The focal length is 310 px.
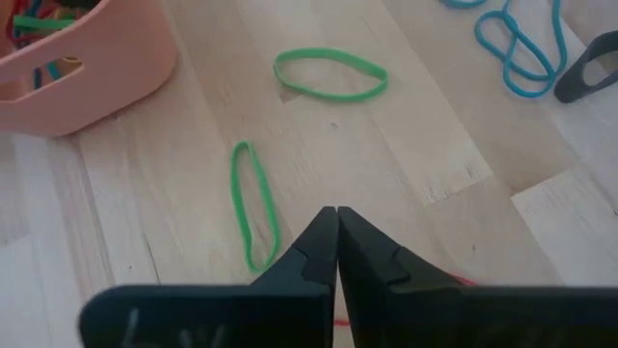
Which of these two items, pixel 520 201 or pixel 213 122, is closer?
pixel 520 201

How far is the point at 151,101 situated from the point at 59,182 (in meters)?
0.082

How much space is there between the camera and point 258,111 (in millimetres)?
207

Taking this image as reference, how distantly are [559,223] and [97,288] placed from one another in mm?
272

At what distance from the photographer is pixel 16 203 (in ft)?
0.690

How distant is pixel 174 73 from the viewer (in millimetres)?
222

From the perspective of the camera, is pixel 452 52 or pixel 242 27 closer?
pixel 452 52

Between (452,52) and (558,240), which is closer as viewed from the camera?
(558,240)

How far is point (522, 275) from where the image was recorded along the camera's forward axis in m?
0.167

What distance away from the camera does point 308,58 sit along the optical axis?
21.3 centimetres

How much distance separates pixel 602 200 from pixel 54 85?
0.302m

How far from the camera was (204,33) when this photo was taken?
0.747 ft

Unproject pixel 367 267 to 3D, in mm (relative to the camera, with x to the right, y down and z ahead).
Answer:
(14, 22, 75)

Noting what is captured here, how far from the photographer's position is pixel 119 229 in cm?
19.8

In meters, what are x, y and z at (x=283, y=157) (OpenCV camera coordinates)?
(-0.016, -0.010, 0.198)

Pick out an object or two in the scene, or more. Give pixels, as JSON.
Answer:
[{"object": "green band", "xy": [253, 205]}]

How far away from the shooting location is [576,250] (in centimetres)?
16.8

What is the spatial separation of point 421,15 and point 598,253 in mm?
176
